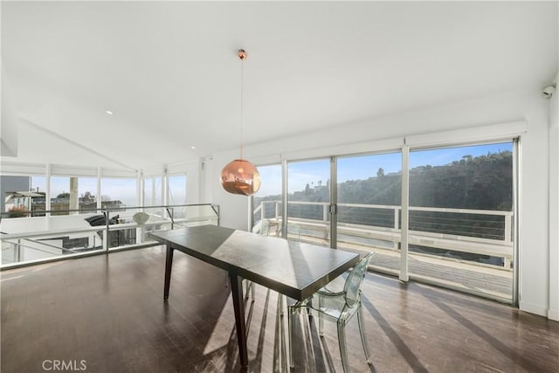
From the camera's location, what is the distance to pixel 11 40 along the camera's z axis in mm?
2529

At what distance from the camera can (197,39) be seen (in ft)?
7.61

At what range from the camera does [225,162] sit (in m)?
5.76

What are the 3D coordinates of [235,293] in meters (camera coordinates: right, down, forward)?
(-0.34, 0.82, 1.65)

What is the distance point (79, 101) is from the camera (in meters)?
4.15

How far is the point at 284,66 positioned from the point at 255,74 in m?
0.42

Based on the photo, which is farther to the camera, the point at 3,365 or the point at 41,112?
the point at 41,112

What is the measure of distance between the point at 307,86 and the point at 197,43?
1371 mm

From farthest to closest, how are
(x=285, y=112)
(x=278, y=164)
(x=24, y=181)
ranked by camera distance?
(x=24, y=181) > (x=278, y=164) > (x=285, y=112)

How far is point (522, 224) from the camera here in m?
2.34

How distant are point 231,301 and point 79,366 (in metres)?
1.27

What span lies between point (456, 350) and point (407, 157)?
7.31 ft

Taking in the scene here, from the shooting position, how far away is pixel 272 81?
9.33 ft

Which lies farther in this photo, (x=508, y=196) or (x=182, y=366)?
(x=508, y=196)

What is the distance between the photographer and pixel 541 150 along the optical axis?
7.32ft

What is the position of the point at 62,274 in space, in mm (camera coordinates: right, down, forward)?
(-3189, 1296, 3186)

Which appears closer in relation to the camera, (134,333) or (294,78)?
(134,333)

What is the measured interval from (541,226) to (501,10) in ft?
6.94

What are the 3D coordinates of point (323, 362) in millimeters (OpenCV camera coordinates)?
(327, 1310, 1609)

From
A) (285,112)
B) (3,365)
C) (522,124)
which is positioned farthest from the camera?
(285,112)

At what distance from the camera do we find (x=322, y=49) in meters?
2.21

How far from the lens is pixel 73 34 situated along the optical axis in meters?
2.39

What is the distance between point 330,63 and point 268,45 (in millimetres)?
698
